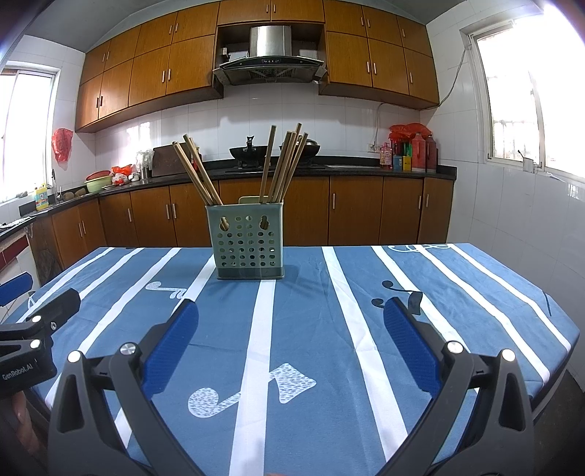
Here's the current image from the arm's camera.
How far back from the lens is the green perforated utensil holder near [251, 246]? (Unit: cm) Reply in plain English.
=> From where the picture was taken, the green perforated utensil holder near [251, 246] is about 39.7 cm away.
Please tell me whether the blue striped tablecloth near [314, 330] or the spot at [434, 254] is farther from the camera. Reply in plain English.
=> Between the spot at [434, 254] and the blue striped tablecloth near [314, 330], the one that lies farther from the camera is the spot at [434, 254].
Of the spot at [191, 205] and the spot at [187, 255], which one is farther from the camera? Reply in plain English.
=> Comparing how far the spot at [187, 255] and the spot at [191, 205] are from the camera, the farther is the spot at [191, 205].
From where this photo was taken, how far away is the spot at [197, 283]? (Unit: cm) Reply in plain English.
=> The spot at [197, 283] sits 39.5 cm from the camera.
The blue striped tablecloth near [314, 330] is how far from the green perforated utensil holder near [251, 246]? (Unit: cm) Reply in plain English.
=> The distance of the green perforated utensil holder near [251, 246] from the blue striped tablecloth near [314, 330] is about 18.7 cm.
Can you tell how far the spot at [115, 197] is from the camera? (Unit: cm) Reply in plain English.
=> The spot at [115, 197] is at a depth of 138.9 cm.
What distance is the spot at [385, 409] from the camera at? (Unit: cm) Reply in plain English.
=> Along the camera's viewing axis, the spot at [385, 409] is 16.2 cm out.
